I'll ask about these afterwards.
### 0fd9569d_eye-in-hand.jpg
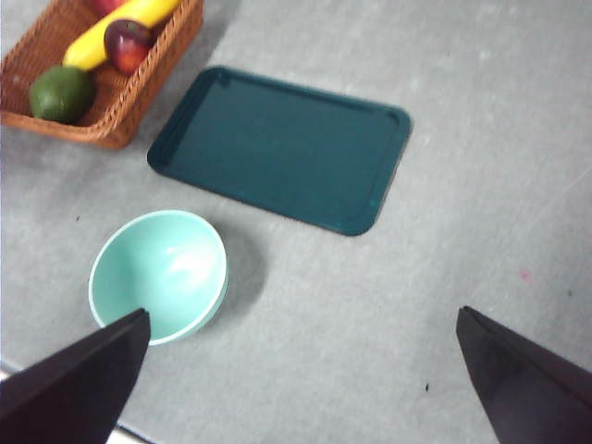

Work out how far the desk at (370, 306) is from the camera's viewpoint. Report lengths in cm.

approx. 37.7 centimeters

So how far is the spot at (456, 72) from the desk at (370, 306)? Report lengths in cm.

approx. 29.2 centimeters

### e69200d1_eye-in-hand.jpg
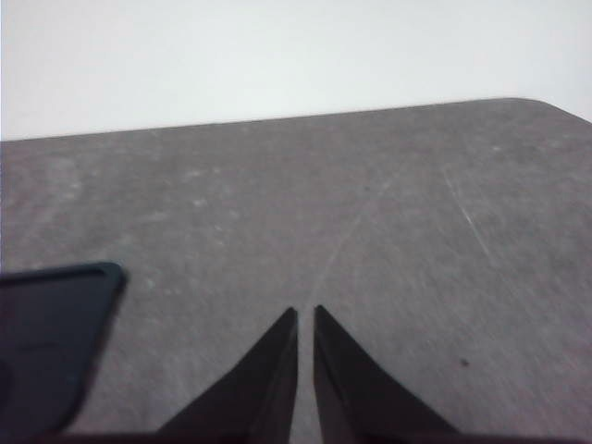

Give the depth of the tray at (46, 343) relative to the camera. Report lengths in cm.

approx. 28.4 centimeters

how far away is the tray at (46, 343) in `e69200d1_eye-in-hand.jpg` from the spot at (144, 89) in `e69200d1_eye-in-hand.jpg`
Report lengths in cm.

approx. 47.5 centimeters

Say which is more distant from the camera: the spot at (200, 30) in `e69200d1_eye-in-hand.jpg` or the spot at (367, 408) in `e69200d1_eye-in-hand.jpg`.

the spot at (200, 30) in `e69200d1_eye-in-hand.jpg`

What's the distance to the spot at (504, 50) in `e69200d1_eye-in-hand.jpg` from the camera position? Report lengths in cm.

approx. 68.8 centimeters

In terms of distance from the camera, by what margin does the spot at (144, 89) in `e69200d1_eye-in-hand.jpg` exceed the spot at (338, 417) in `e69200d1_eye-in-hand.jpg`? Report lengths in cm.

approx. 57.1 centimeters

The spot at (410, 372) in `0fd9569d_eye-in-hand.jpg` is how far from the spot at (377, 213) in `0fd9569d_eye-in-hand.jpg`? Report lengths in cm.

approx. 15.1 centimeters

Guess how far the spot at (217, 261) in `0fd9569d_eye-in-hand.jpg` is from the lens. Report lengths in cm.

approx. 41.4 centimeters

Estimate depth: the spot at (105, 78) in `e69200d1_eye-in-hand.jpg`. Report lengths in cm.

approx. 64.0 centimeters

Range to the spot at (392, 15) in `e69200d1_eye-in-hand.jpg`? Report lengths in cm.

approx. 64.3 centimeters

